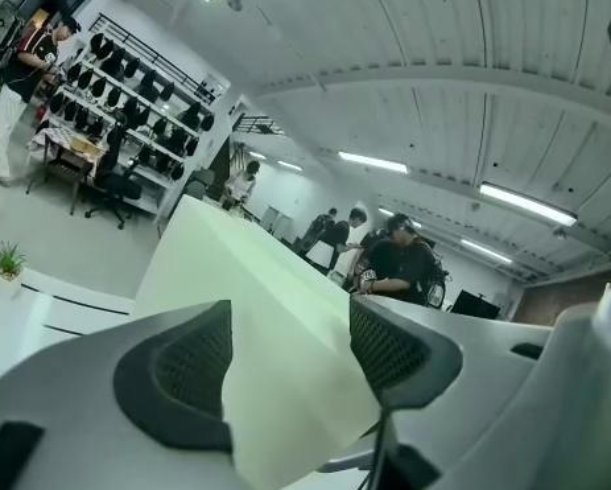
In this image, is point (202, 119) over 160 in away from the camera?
nope

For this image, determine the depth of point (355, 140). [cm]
about 325.9 cm

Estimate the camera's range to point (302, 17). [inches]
about 46.4 in

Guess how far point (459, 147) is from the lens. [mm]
about 1984 mm

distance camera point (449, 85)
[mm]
about 1134 mm

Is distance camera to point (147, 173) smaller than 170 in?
yep

